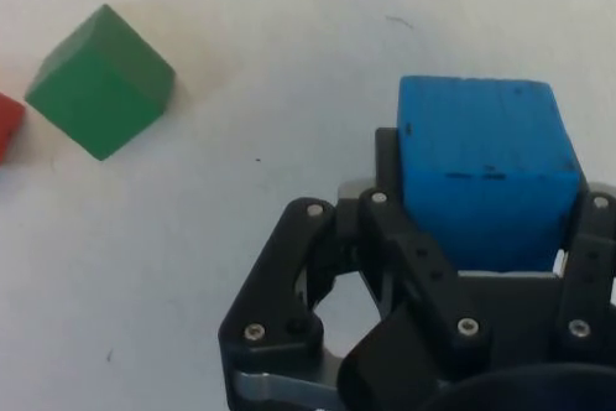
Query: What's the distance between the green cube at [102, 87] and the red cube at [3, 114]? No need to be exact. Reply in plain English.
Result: The real-world distance between the green cube at [102, 87] and the red cube at [3, 114] is approximately 3in.
